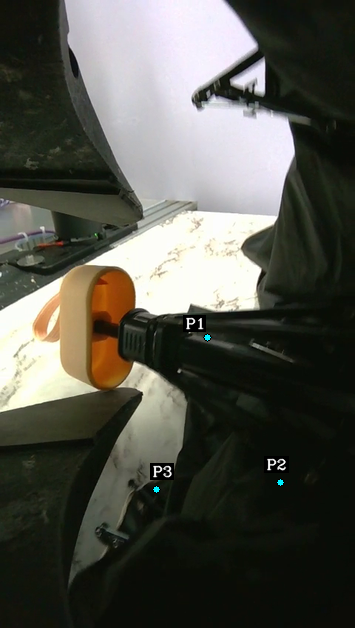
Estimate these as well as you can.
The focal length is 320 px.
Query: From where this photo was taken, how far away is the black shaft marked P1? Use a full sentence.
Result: The range from the camera to the black shaft marked P1 is 9.9 cm.
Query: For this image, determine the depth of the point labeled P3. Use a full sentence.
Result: The camera's distance to the point labeled P3 comes out to 13.8 cm.
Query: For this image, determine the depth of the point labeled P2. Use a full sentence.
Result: The photo places the point labeled P2 at a depth of 10.5 cm.
